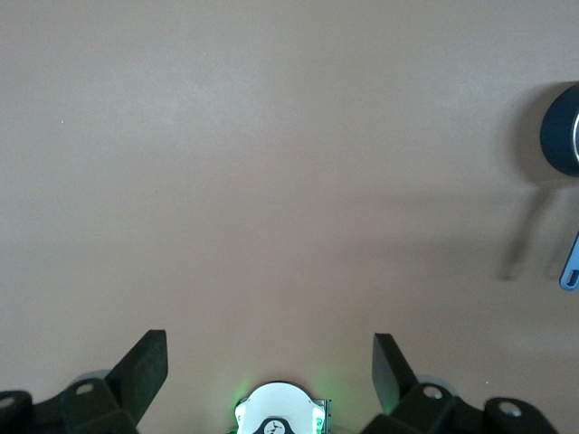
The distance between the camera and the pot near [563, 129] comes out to 53cm.
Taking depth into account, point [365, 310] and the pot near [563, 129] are 44cm apart.
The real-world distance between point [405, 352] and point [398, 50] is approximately 56cm.
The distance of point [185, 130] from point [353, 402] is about 64cm.
